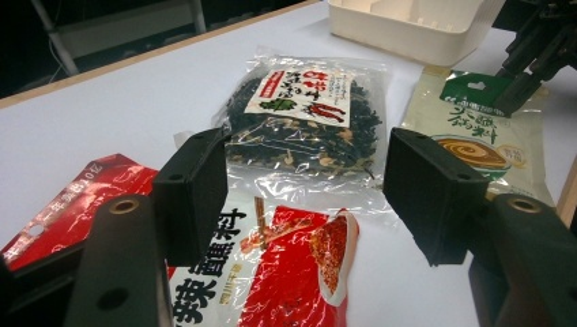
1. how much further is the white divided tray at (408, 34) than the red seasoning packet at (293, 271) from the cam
Roughly 223 mm
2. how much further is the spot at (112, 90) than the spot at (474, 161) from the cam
Roughly 121 mm
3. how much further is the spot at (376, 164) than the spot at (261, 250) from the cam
Roughly 54 mm
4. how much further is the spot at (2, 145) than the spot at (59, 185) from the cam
Roughly 43 mm
